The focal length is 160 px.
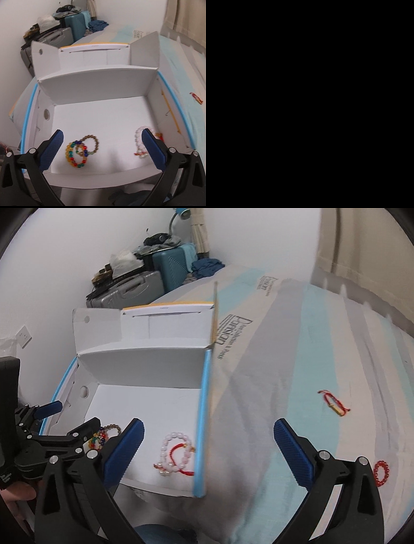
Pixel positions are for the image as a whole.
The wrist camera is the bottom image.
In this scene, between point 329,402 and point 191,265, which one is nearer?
point 329,402

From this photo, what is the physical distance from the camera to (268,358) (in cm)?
42.8

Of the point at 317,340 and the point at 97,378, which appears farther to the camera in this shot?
the point at 317,340

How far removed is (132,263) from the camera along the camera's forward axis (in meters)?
0.686

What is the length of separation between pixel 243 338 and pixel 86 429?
478 millimetres

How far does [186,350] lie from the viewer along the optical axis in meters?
0.287

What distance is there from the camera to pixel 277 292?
766 millimetres

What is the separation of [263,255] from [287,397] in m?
1.094

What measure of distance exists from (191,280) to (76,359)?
3.136ft

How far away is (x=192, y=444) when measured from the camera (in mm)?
287

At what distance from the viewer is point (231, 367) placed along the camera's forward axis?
406 mm

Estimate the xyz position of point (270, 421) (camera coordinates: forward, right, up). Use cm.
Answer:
(30.1, 12.9, -9.5)

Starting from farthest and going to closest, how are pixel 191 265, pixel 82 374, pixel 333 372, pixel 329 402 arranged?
pixel 191 265, pixel 333 372, pixel 82 374, pixel 329 402

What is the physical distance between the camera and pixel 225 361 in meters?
0.422

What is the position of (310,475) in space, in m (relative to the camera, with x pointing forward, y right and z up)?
(0.054, 0.049, -0.048)

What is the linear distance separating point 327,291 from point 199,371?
1107mm

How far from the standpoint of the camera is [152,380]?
0.361m
